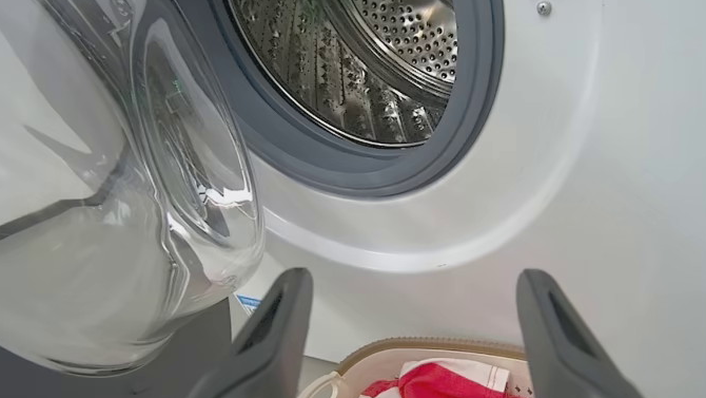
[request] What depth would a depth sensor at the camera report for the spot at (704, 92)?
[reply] The camera is 10.7 in from the spot at (704, 92).
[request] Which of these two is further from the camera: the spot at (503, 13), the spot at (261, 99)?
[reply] That would be the spot at (261, 99).
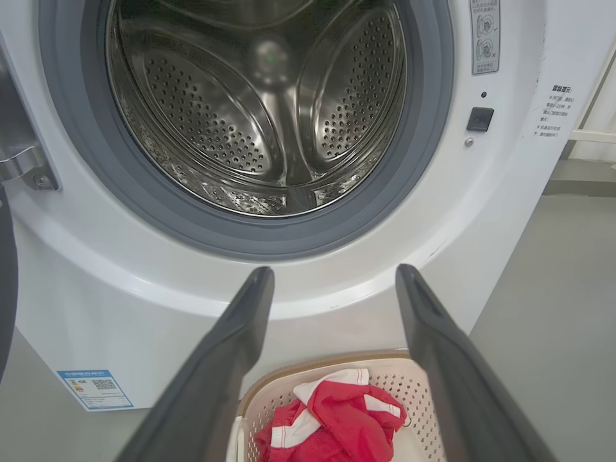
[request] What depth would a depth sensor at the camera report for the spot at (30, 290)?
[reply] The camera is 13.6 in from the spot at (30, 290).
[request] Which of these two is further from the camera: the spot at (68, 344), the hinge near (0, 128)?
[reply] That would be the spot at (68, 344).
